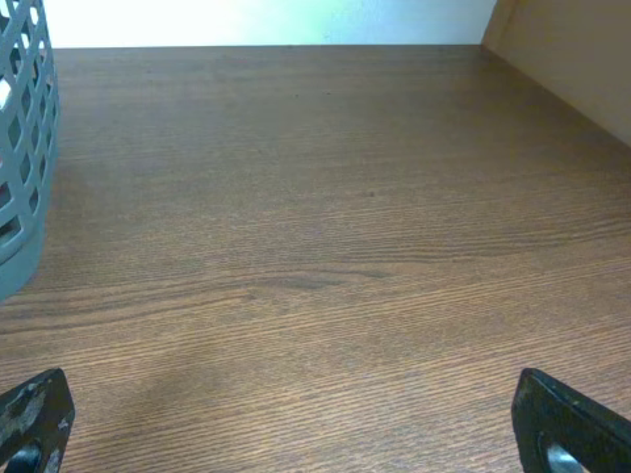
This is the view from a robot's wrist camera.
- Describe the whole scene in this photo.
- A mostly empty brown wood-grain surface fills the view, with part of a blue-grey lattice container at the left edge. Dark gripper tips show in the two lower corners. A pale area lies beyond the far edge, and a tan panel stands at the upper right.
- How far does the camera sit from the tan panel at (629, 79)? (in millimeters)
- It's roughly 510 millimeters from the lens.
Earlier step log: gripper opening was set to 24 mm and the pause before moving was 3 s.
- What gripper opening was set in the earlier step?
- 24 mm
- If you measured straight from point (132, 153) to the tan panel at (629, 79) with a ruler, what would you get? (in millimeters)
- Around 558 millimeters.
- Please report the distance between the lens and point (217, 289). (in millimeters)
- Depth: 281 millimeters.
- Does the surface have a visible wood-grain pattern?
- Yes, it does.
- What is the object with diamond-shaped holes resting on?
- The blue-grey holed container is on the brown wood-grain surface.
